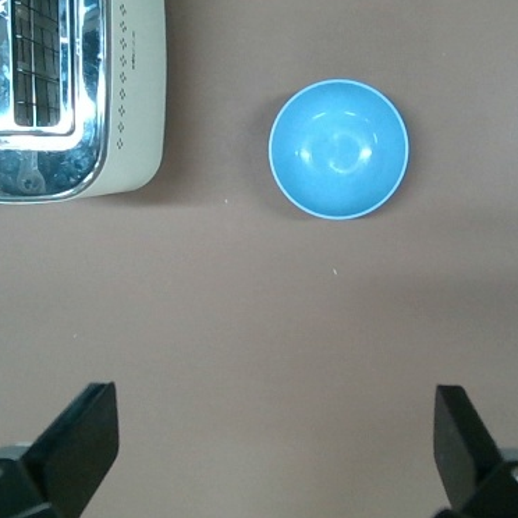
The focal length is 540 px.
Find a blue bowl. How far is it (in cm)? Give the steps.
Location: (337, 145)
Edge pixels: (269, 149), (408, 149)
Size in the image = 408 - 269 = 139 px
True size: about 13.8 cm
Distance = focal length * true size / size in the image = 540 * 13.8 / 139 = 53.6 cm
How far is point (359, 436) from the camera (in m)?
0.603
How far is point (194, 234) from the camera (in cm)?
58.8
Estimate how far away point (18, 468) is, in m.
0.108
